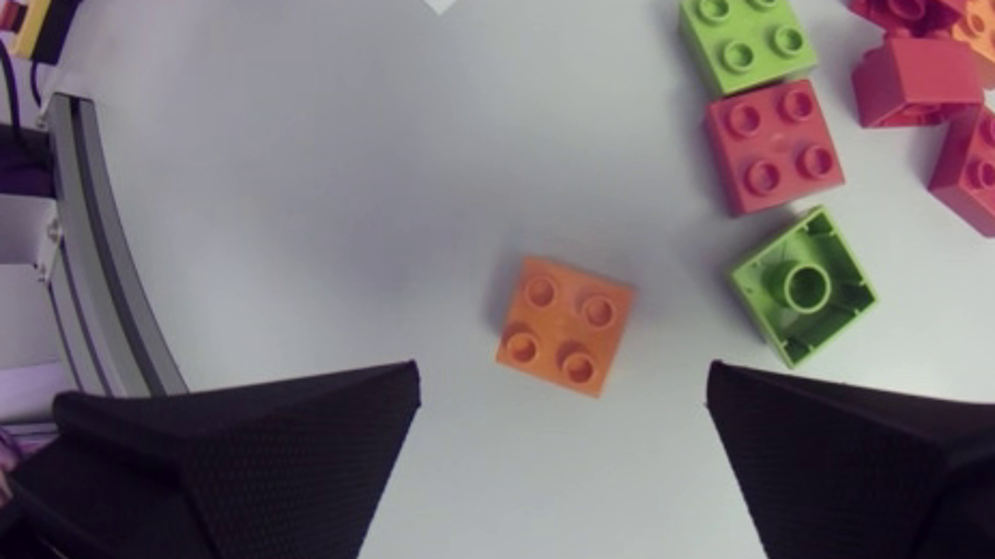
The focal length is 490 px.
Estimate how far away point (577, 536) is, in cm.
14.8
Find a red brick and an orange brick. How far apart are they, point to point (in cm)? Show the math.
Red brick: pixel (774, 142), depth ≈ 12.1 cm
Orange brick: pixel (561, 325), depth ≈ 12.9 cm
Difference across the image ≈ 7.5 cm
Depth difference = 12.9 - 12.1 = 0.8 cm
Distance = sqrt(difference across the image^2 + depth difference^2) = sqrt(7.5^2 + 0.8^2) = 7.5 cm
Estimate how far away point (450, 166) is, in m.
0.157
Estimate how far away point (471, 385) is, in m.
0.155
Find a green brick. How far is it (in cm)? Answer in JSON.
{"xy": [804, 284], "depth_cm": 12.2}
